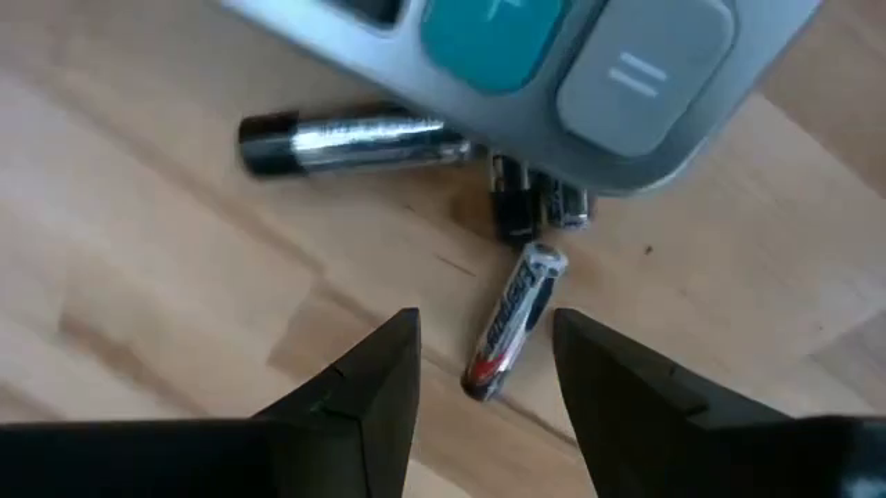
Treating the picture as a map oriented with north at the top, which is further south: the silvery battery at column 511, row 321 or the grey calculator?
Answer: the silvery battery
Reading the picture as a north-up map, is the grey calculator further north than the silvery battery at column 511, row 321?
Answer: yes
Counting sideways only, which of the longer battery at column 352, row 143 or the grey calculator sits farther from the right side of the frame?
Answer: the longer battery
